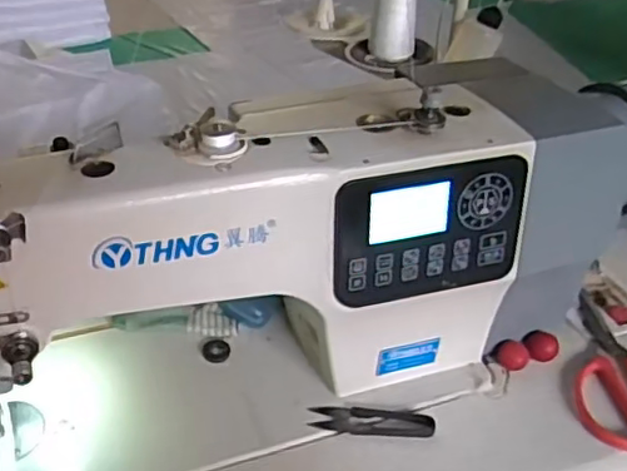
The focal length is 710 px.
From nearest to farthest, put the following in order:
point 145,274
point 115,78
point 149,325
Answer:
point 145,274 < point 149,325 < point 115,78

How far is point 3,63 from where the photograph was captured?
133.4 cm

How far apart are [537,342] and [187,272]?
35.0cm

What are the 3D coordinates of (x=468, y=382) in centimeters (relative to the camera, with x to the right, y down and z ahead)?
(13.4, 12.8, 64.3)

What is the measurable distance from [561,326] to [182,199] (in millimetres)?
415

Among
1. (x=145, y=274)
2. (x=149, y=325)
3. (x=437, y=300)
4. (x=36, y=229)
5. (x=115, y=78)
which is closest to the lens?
(x=36, y=229)

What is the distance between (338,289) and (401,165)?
104mm

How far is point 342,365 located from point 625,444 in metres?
0.231

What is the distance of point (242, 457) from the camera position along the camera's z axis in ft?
1.862

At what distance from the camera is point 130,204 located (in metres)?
0.442

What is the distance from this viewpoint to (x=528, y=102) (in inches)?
24.00

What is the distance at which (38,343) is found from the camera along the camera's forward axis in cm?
46.9

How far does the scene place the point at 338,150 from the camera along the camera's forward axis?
0.497m

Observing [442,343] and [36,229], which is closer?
[36,229]

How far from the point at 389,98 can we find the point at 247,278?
0.192 meters

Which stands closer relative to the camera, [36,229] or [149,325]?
[36,229]

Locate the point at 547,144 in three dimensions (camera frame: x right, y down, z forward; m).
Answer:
(0.189, -0.074, 0.598)

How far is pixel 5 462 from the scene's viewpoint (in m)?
0.531

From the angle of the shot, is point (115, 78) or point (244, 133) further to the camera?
point (115, 78)

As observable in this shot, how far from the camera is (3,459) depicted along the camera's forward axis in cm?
53.4

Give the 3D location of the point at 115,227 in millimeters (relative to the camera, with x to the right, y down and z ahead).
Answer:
(-126, -5, 445)

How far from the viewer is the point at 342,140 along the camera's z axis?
509 millimetres

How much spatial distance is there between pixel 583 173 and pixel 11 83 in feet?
3.670
